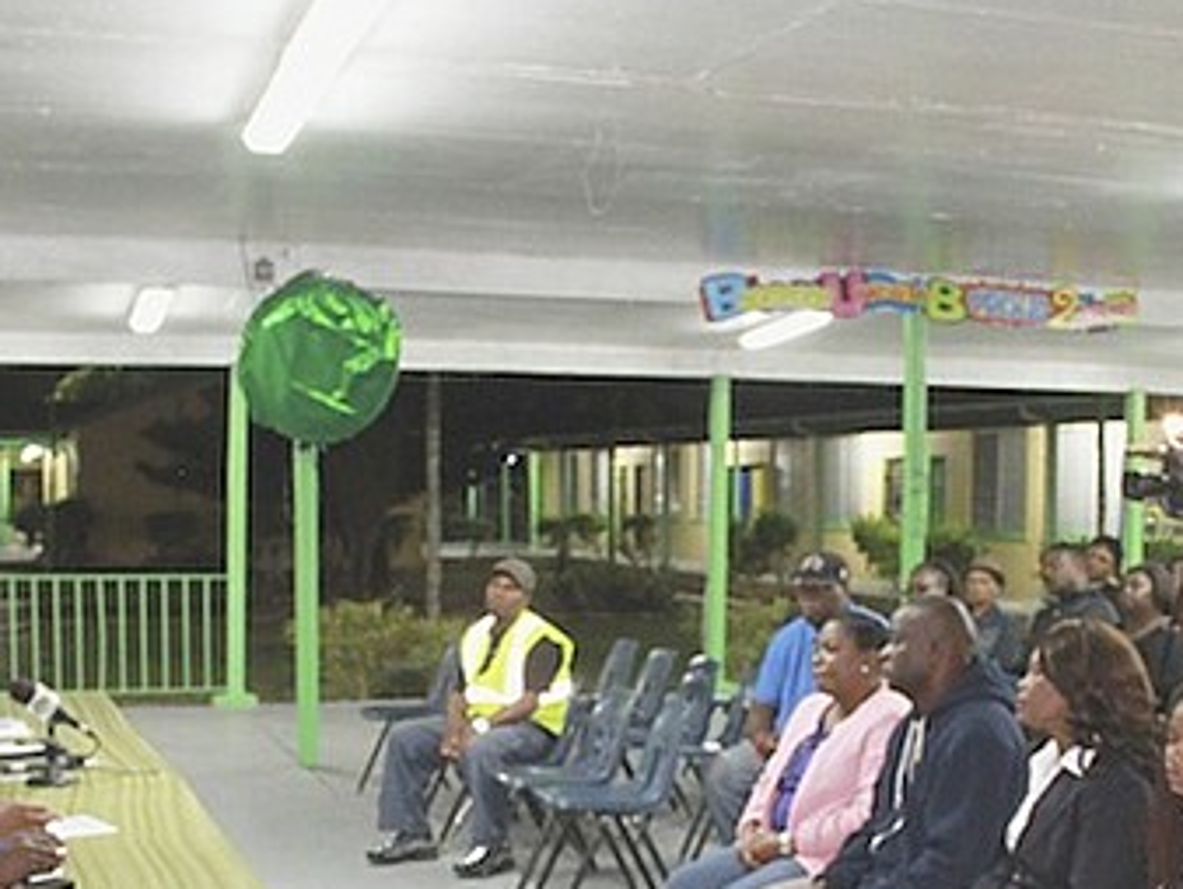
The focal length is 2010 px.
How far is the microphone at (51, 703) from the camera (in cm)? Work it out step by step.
Opposite edges: (20, 678), (78, 730)
True span across the view ≈ 25.5 cm
Span in pixels = √((78 − 20)² + (730 − 678)²) = 78 px
Distance = focal length × true span ÷ span in pixels = 2010 × 25.5 ÷ 78 = 657.1 cm
